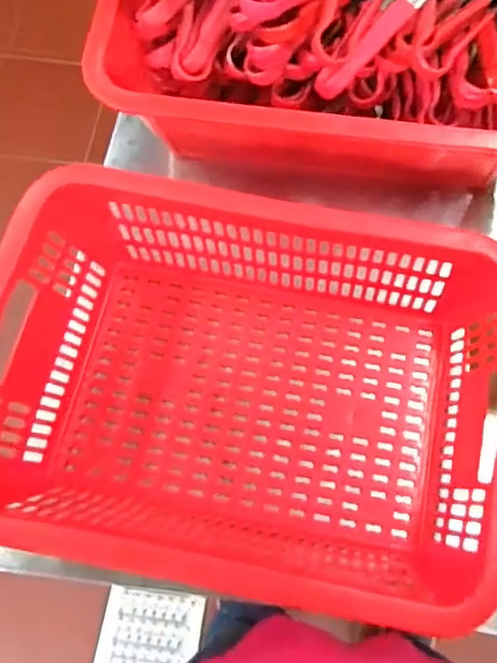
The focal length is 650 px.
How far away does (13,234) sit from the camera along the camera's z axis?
23.09 inches

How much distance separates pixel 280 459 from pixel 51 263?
11.56 inches

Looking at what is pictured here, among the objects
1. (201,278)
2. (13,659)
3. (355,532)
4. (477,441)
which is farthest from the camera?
(13,659)

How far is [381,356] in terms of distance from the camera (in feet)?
2.232

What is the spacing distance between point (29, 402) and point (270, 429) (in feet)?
0.756

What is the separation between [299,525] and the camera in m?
0.654

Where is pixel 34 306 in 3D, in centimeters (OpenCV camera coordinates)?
(-19.2, -2.8, 62.9)

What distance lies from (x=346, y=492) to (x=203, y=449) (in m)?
0.148

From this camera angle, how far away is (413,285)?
24.68 inches

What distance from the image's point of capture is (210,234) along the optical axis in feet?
2.079

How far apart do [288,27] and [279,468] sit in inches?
16.98

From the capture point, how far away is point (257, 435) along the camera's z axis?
0.677 metres

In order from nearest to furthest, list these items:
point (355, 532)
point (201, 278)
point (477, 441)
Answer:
point (477, 441)
point (355, 532)
point (201, 278)

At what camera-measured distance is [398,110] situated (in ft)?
2.114

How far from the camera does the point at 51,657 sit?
4.465 feet

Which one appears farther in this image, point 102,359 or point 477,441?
point 102,359

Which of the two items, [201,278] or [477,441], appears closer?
[477,441]

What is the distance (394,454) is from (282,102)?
1.232ft

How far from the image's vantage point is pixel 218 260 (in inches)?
26.79

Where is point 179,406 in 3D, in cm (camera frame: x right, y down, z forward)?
(-6.6, 7.1, 68.8)

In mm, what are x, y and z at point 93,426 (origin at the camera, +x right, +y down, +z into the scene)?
(-150, 89, 692)

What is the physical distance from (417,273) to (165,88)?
338mm

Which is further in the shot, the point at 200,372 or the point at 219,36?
the point at 200,372
